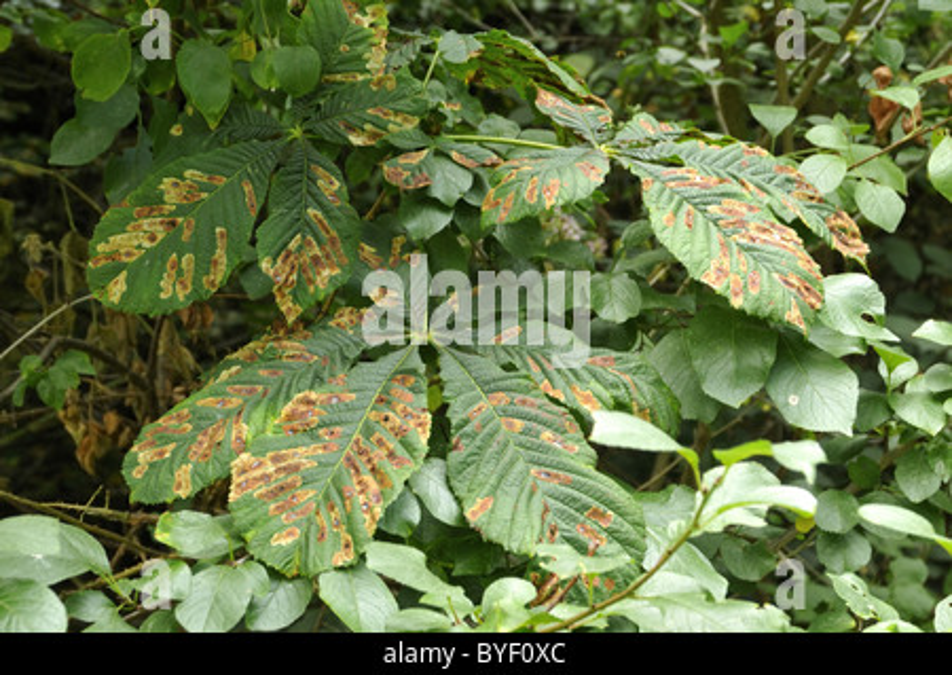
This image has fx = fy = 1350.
i need the depth for the small green leaf seen at (415, 574)
(Unit: cm)
=> 70.4
Guess how far the green leaflet seen at (231, 411) is from the lens. (Unit: cm)
=> 85.1
Please tell me the depth of the point at (312, 34) as seen from the camera. (Unit: cm)
=> 93.3
How much distance separates the camera from the point at (345, 341)? (Unit: cm)
=> 90.0
Estimate how far from the lens the point at (847, 557) is. (Unit: cm)
=> 96.8
